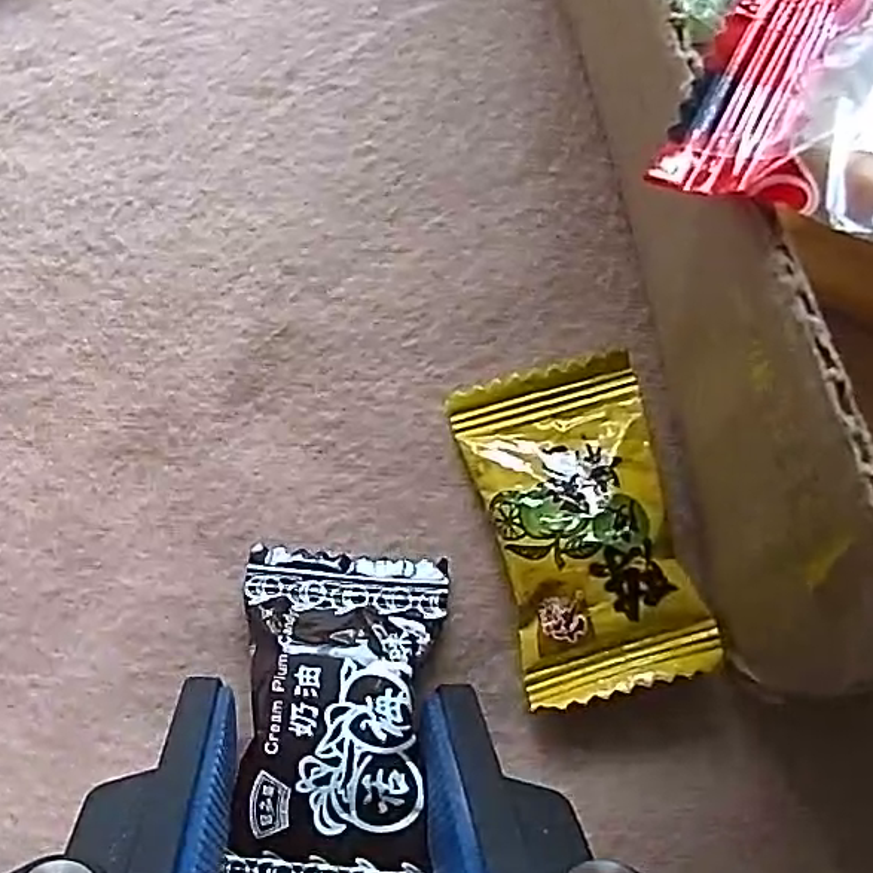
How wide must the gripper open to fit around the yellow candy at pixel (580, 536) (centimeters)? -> Maybe 2.4 cm.
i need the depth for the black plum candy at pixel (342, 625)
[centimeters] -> Close to 12.3 cm.
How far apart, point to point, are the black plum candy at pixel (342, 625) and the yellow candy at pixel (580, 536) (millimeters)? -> Straight line: 34 mm.
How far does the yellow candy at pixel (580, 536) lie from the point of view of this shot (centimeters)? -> Maybe 12.0 cm.
